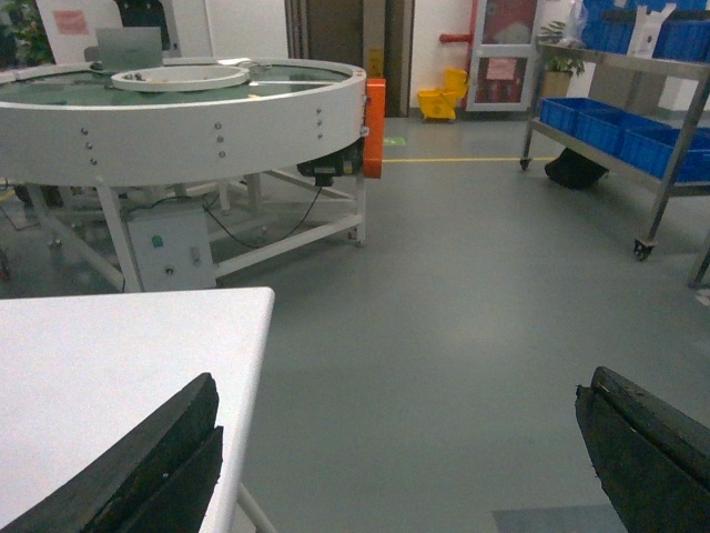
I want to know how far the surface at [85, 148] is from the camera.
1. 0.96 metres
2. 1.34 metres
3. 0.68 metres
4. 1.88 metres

2

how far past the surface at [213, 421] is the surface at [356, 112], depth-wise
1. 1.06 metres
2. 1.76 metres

2

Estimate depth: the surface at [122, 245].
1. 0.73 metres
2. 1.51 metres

2

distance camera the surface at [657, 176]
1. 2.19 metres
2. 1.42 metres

1

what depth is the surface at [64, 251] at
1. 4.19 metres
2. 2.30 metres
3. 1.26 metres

2

